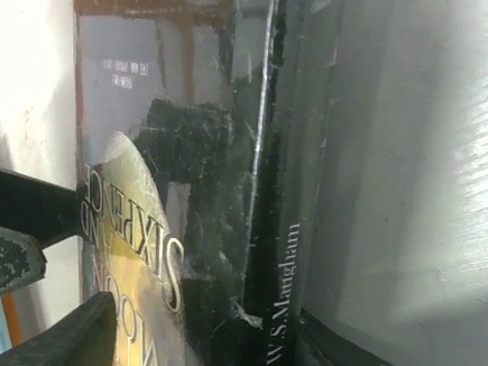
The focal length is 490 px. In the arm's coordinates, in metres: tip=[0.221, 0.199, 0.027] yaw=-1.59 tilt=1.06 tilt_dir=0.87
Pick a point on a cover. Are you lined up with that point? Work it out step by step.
Cover: pixel (205, 48)
Going straight down, the gripper lands at: (190, 303)
Offset right in the picture: about 0.024 m
Offset up in the picture: about 0.070 m
Picture right, in the arm's axes = (cos(yaw), sin(yaw)) = (cos(-1.59), sin(-1.59)) = (-0.019, -1.000)
Picture up, in the arm's axes = (-sin(yaw), cos(yaw)) = (1.000, -0.019)
Move = offset right * picture right + offset up * picture up = 0.024 * (-0.019, -1.000) + 0.070 * (1.000, -0.019) = (0.070, -0.025) m
Goal = tip + move = (0.221, 0.199) + (0.070, -0.025) = (0.291, 0.174) m
Length of the move = sqrt(0.070^2 + (-0.025)^2) = 0.074 m
Lined up (within 0.02 m)? 0.074 >= 0.02, so no
